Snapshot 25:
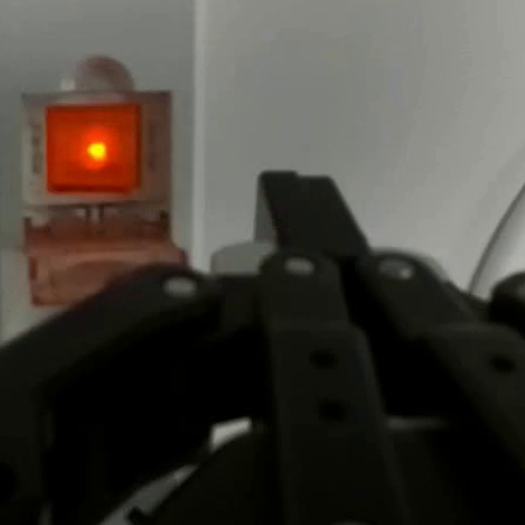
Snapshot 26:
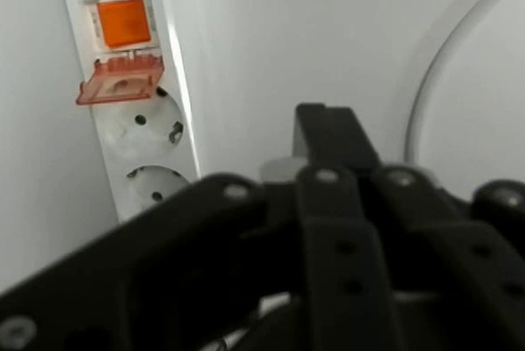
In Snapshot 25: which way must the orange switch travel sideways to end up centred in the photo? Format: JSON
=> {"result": "right"}
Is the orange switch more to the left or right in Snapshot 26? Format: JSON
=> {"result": "left"}
